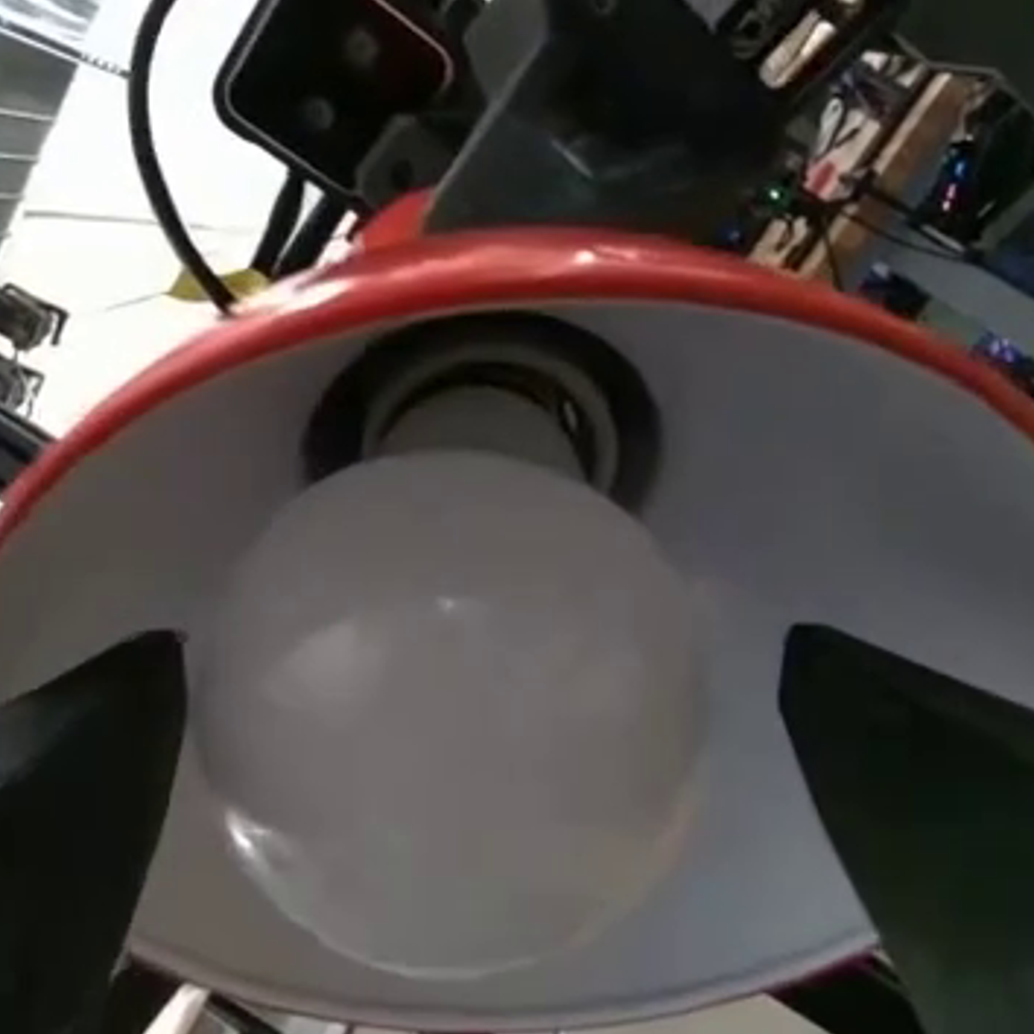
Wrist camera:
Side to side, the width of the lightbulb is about 5 cm.
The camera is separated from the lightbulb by 9 cm.
